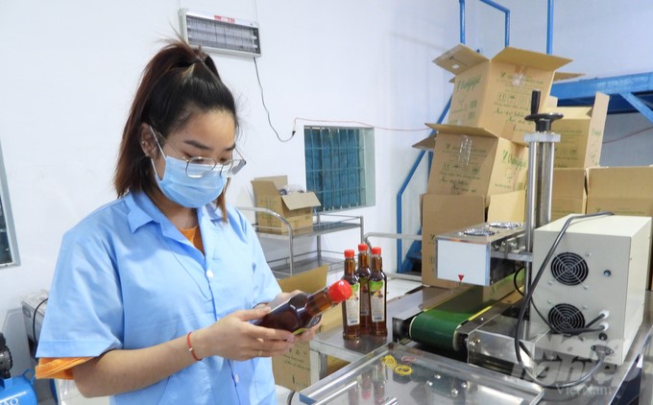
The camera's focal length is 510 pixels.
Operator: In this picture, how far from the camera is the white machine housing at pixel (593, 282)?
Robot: 114.8 centimetres
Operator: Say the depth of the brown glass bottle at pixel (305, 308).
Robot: 95.3 centimetres
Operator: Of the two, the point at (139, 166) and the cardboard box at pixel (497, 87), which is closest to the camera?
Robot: the point at (139, 166)
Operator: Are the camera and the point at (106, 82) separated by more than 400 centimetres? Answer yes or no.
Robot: no
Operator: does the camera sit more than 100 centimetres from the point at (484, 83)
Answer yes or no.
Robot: yes
